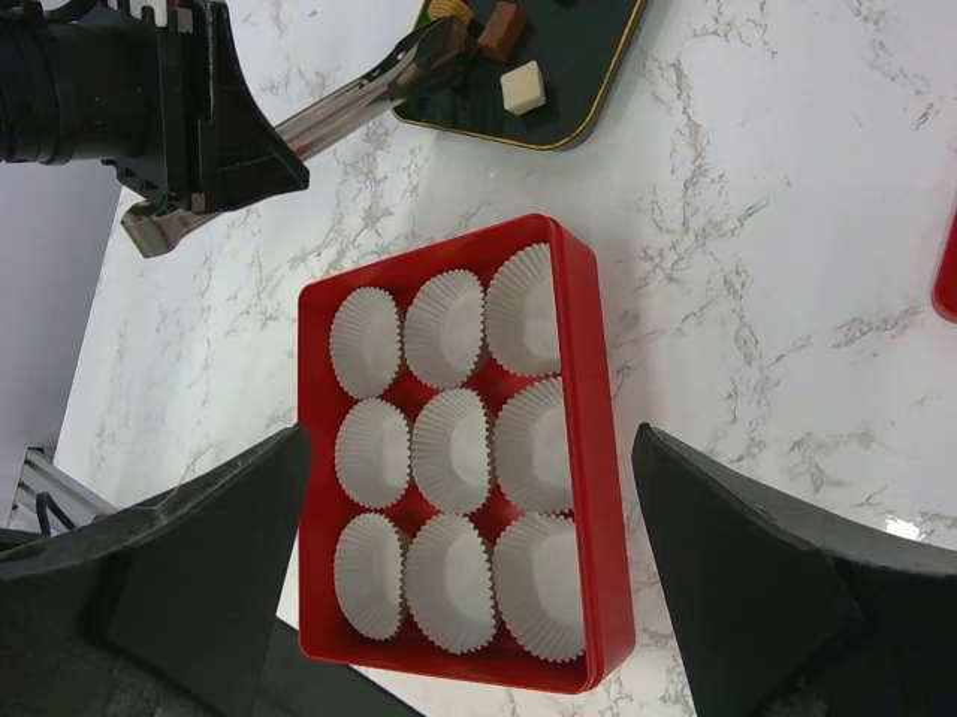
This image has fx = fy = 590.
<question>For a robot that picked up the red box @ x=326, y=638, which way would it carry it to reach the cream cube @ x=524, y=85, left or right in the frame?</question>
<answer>right</answer>
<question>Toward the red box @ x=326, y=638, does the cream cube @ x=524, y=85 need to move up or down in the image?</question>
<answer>down</answer>
